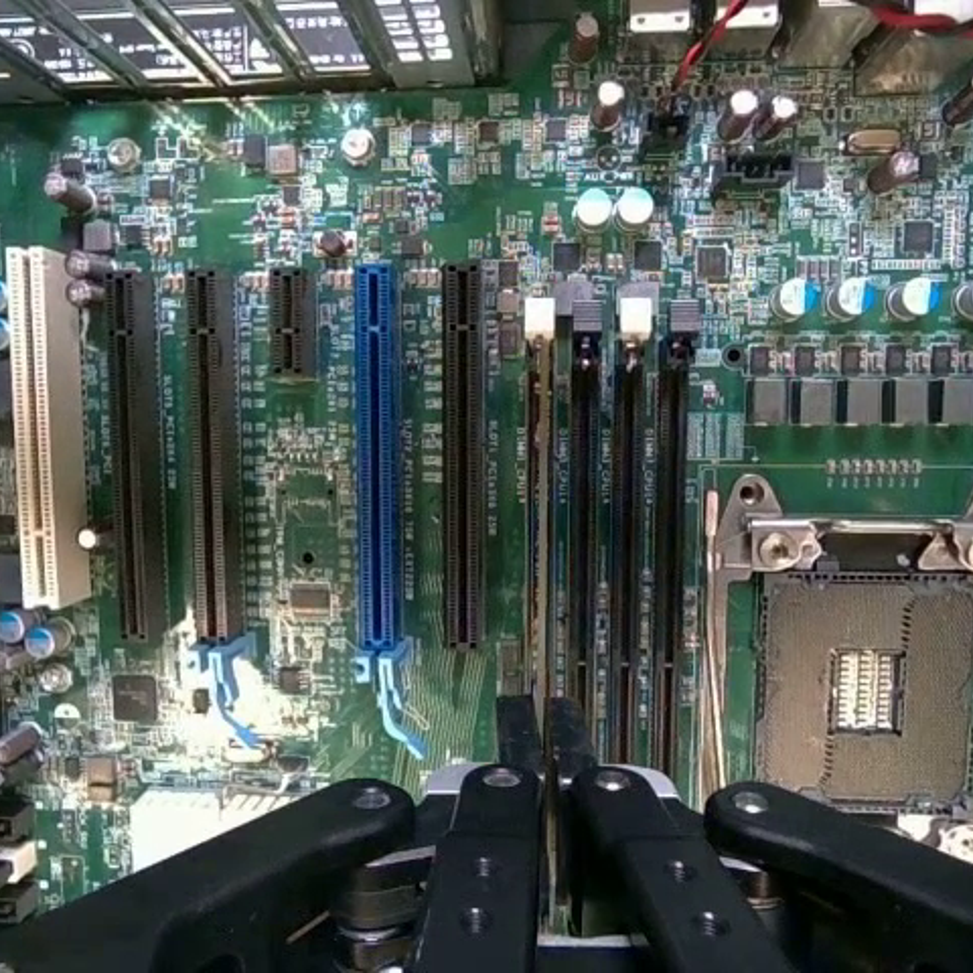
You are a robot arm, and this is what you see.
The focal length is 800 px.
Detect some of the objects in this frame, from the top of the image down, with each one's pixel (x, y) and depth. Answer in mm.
silver capacitor: [742, 106], 169 mm
silver capacitor: [901, 169], 168 mm
silver capacitor: [61, 189], 181 mm
black expansion slot: [292, 323], 183 mm
black expansion slot: [463, 333], 180 mm
white expansion slot: [45, 351], 182 mm
black expansion slot: [211, 376], 184 mm
black memory slot: [629, 376], 182 mm
black memory slot: [584, 380], 181 mm
black expansion slot: [136, 444], 189 mm
black memory slot: [669, 511], 186 mm
silver capacitor: [49, 639], 196 mm
blue expansion slot: [384, 647], 186 mm

